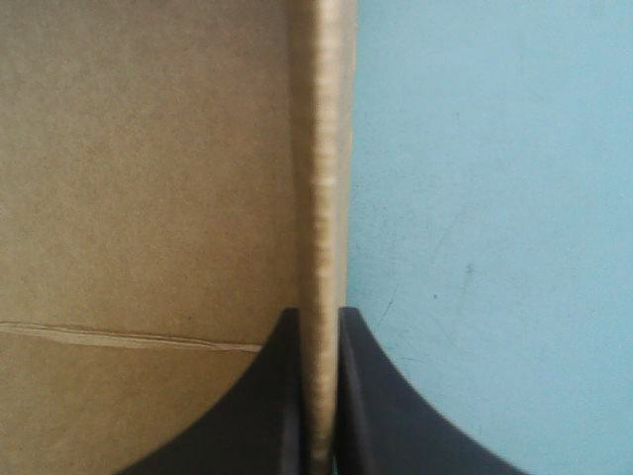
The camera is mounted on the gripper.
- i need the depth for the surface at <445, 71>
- 18.4 inches.
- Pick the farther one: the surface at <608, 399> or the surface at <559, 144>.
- The surface at <559, 144>.
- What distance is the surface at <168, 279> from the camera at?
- 6.8 inches.
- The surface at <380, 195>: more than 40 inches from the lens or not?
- No.
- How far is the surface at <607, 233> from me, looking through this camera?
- 16.4 inches.
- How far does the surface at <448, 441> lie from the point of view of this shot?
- 2.7 inches.
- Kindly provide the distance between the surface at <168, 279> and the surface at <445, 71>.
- 14.8 inches.
